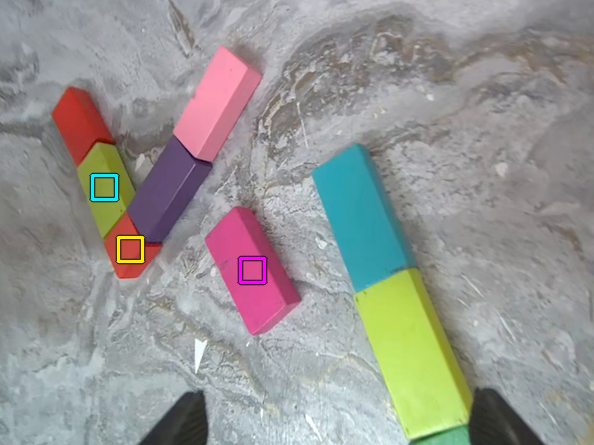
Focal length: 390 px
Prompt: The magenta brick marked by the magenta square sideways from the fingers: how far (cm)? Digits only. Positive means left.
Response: 5.0

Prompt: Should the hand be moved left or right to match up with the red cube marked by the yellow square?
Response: left

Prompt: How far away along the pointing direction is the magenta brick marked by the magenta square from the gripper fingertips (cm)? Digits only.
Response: 10.8

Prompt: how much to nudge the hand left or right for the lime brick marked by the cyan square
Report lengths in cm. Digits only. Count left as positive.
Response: 16.8

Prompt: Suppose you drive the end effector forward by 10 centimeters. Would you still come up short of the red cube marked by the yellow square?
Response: yes

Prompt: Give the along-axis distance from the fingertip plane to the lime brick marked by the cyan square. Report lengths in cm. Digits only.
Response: 18.2

